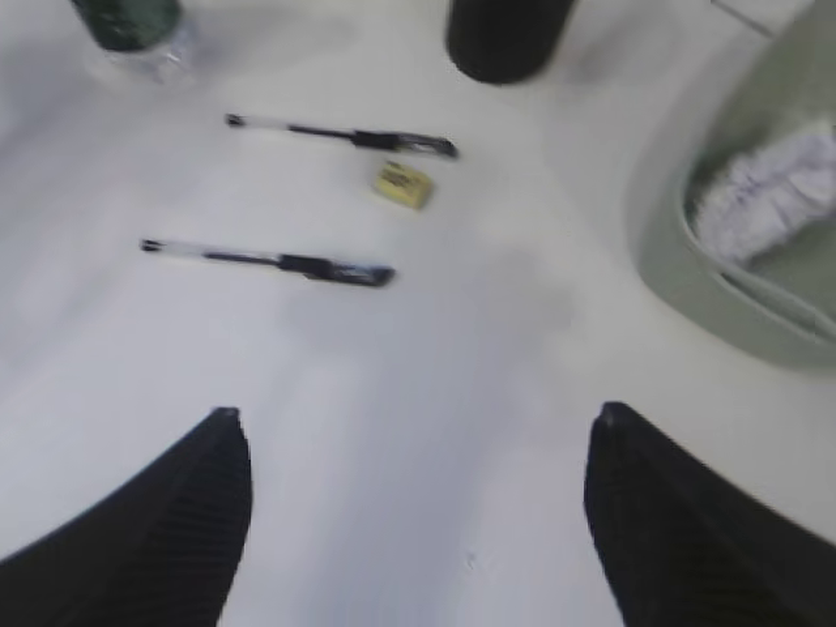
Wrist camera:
the paper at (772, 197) side relative to gripper (left/right): right
the paper offset from the gripper tips along pointing direction (millimetres): 247
remaining stroke from the jaw tips to the pens (millimetres): 269
the basket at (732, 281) offset from the gripper tips along pointing direction (millimetres): 178
required lateral move for the pens: left
the basket lateral displacement from the fingertips (millimetres; count right as positive): +155
